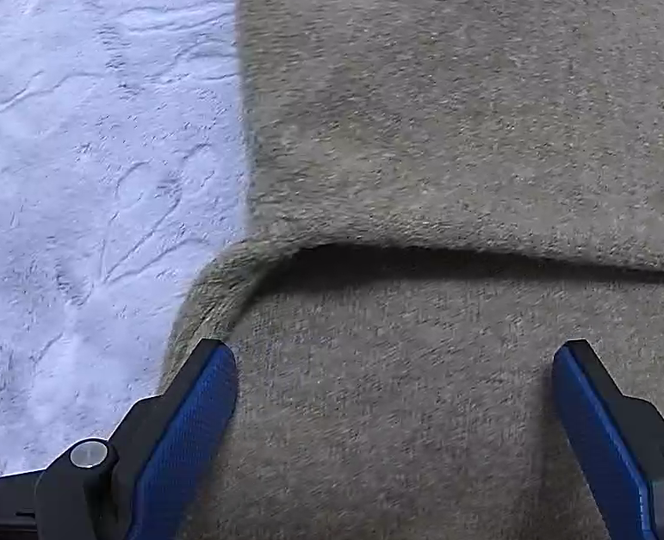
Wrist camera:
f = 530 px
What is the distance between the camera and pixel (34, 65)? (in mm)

159

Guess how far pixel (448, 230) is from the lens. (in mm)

131

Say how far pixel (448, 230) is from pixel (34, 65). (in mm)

153

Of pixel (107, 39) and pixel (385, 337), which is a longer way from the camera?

pixel (107, 39)

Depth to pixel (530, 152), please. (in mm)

139

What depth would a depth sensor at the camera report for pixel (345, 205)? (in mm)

131

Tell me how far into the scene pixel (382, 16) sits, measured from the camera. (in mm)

143

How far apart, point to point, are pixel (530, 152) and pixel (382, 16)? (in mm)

59

